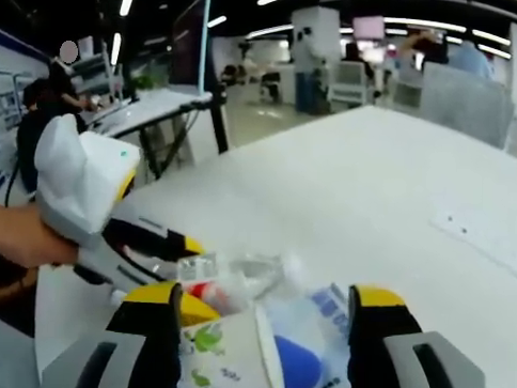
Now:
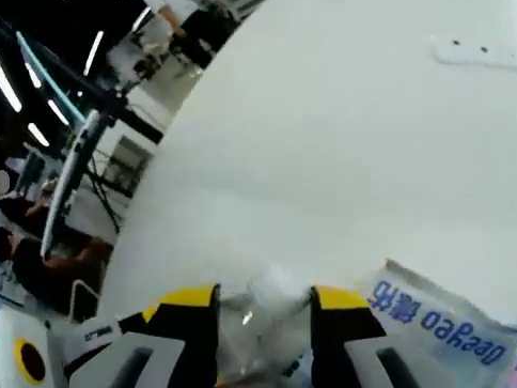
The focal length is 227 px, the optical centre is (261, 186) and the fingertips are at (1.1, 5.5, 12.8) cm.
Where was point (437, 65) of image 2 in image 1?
[427, 225]
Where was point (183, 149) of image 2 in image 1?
[247, 169]
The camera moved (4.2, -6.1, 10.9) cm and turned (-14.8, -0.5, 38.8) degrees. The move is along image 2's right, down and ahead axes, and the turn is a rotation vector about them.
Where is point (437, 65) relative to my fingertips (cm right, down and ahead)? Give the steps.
Match in image 1: (427, 225)
Lens distortion: too large to triangulate
Depth ~ 13.7 cm
Right of the camera ~ 16.0 cm
Down from the camera ~ -11.1 cm
From the fingertips = (right, down, depth) - fingertips = (16.0, -11.1, 13.7) - (1.1, 5.5, 12.8) = (14.9, -16.6, 0.9) cm
Is that point where the fingertips would close? no
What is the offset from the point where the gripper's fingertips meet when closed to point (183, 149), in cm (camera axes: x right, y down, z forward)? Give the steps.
Match in image 1: (247, 169)
Lens distortion: too large to triangulate
Depth ~ 32.9 cm
Right of the camera ~ -12.0 cm
Down from the camera ~ -5.8 cm
From the fingertips = (right, down, depth) - fingertips = (-12.0, -5.8, 32.9) - (1.1, 5.5, 12.8) = (-13.1, -11.3, 20.1) cm
Is that point where the fingertips would close? no
